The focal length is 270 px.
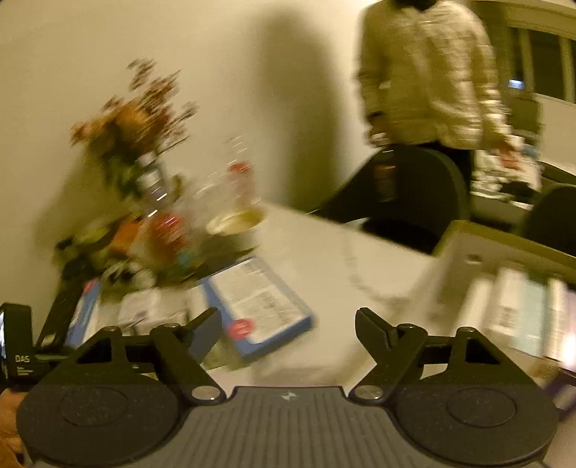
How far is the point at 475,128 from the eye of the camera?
0.648 meters

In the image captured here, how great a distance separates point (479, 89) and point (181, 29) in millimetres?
848

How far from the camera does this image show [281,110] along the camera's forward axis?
84.1 cm

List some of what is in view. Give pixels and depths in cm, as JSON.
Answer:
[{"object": "carton", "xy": [508, 286], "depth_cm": 23.5}]

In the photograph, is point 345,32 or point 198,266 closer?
point 198,266

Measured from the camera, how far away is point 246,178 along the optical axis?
1.944 ft

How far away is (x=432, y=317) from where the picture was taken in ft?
1.057

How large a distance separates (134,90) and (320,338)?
2.123 feet

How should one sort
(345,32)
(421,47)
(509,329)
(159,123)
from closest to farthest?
(509,329), (159,123), (421,47), (345,32)

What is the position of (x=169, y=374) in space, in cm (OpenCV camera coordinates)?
(-3.1, 3.6, 6.1)

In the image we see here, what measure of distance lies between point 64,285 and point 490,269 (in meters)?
0.857

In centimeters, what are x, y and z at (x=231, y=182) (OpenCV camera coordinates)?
(-11.7, -10.9, 56.7)

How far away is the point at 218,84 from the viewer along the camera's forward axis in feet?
2.209

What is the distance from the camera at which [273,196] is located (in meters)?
0.920

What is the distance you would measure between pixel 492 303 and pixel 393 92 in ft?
2.383

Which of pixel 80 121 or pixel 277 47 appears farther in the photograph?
pixel 277 47

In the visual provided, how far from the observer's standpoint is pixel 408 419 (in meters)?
0.043

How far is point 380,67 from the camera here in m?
0.760
